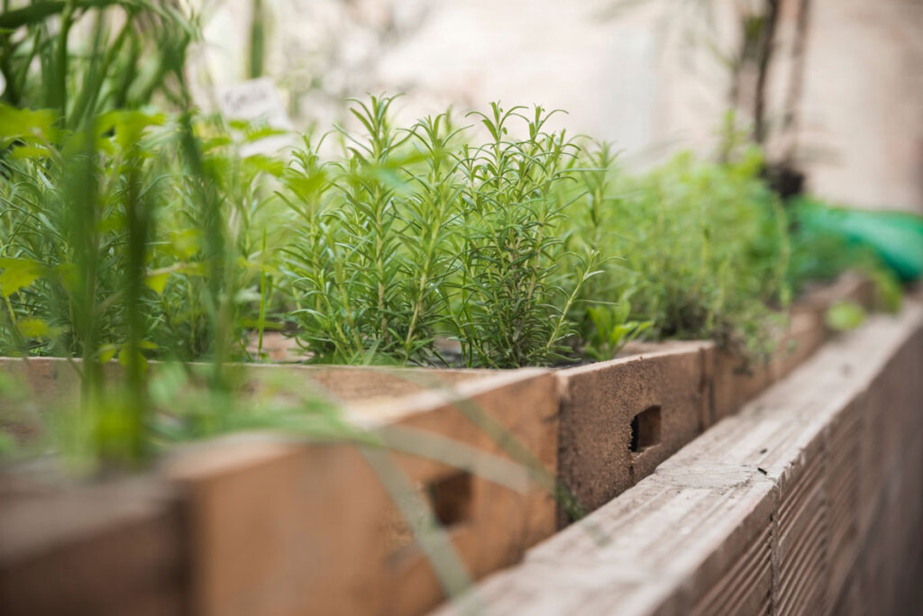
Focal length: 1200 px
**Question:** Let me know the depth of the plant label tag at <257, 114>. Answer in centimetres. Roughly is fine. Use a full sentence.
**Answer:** The distance from the camera to the plant label tag at <257, 114> is 120 cm.

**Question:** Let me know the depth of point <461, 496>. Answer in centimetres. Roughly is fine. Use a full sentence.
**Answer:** The distance from the camera to point <461, 496> is 78 cm.

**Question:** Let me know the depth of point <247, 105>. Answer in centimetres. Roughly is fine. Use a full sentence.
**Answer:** The distance from the camera to point <247, 105> is 120 cm.

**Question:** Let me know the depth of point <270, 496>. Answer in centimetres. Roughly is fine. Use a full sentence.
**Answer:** The distance from the camera to point <270, 496> is 67 cm.

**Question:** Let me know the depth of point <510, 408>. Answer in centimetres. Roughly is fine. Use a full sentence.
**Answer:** The distance from the camera to point <510, 408> is 80 cm.

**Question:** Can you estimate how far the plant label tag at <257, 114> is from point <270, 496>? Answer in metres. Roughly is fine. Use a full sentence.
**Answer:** A straight line from point <270, 496> to the plant label tag at <257, 114> would be 0.61 m long.

